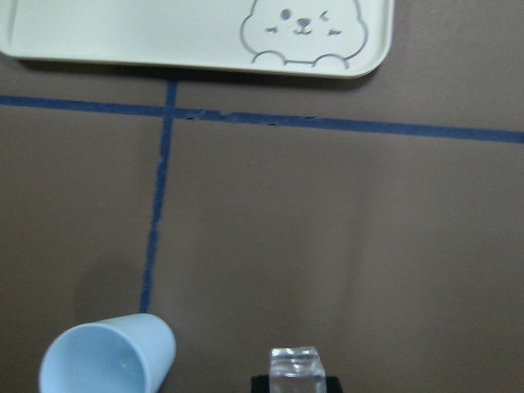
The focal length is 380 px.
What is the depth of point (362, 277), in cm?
31.8
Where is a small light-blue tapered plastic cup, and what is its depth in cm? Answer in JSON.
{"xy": [124, 354], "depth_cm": 33.0}
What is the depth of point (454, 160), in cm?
31.7
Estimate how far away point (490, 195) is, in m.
0.31
